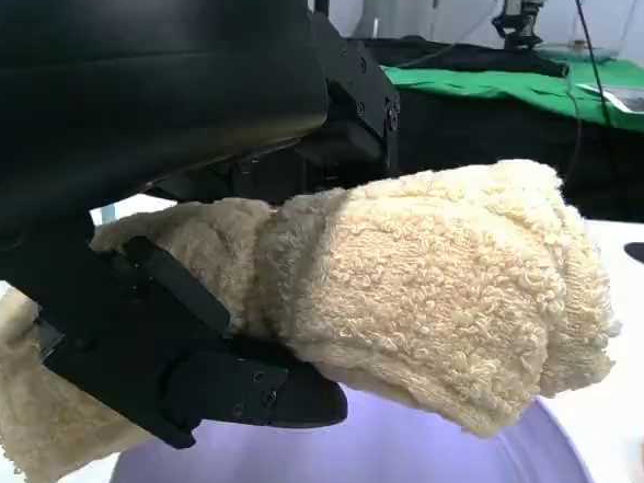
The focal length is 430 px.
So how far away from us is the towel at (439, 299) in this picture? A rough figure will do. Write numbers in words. four inches
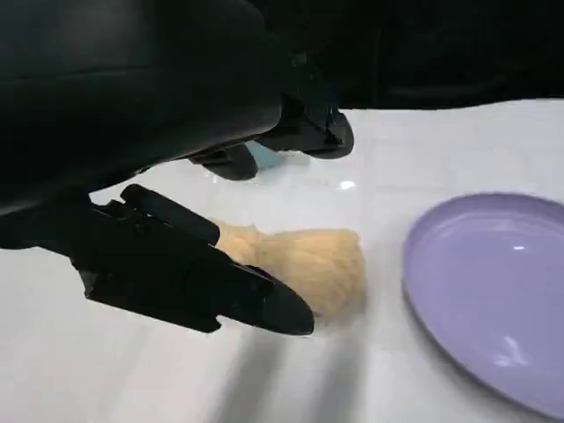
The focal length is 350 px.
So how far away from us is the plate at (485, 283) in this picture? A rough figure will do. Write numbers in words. eleven inches
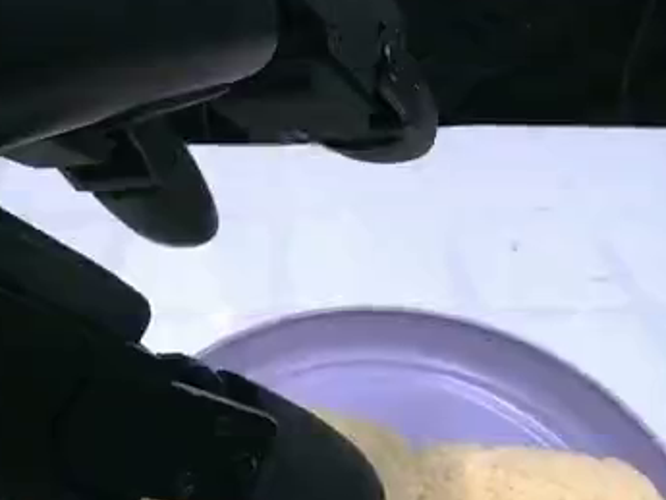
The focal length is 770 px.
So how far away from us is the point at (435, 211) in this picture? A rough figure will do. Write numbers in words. eighteen inches
